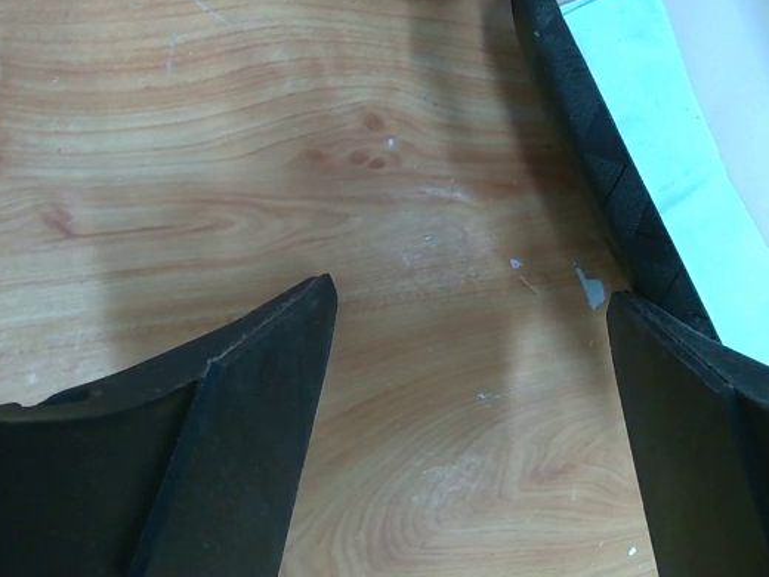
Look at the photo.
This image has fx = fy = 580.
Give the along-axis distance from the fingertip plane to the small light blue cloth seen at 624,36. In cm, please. 7.2 cm
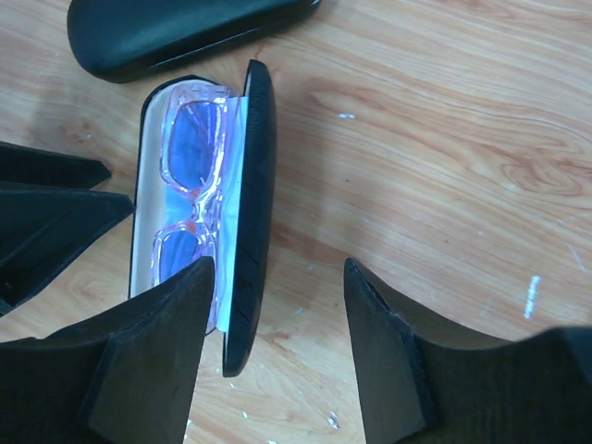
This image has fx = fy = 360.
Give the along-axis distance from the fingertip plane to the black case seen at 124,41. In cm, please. 13.5 cm
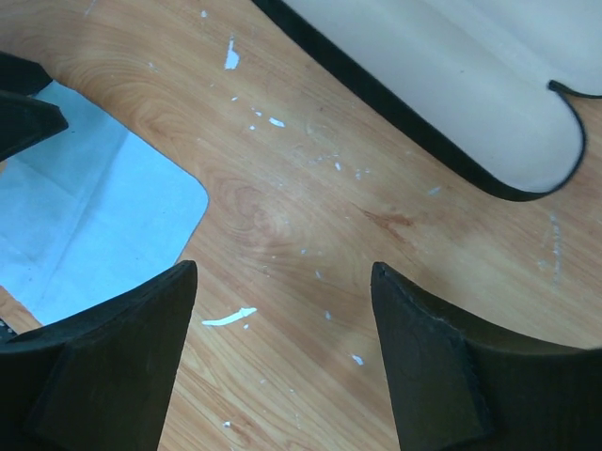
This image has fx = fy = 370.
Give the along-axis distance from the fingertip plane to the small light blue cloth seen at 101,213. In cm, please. 6.3 cm
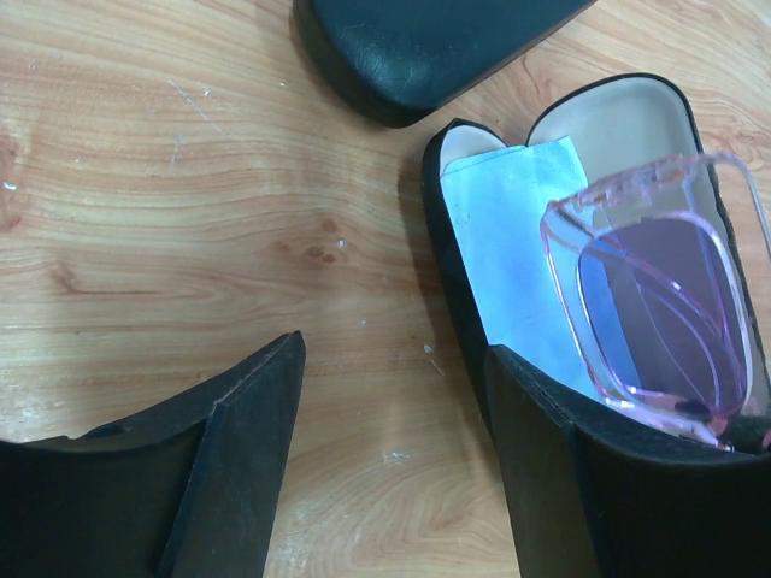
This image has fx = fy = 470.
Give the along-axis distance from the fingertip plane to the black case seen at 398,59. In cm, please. 6.7 cm
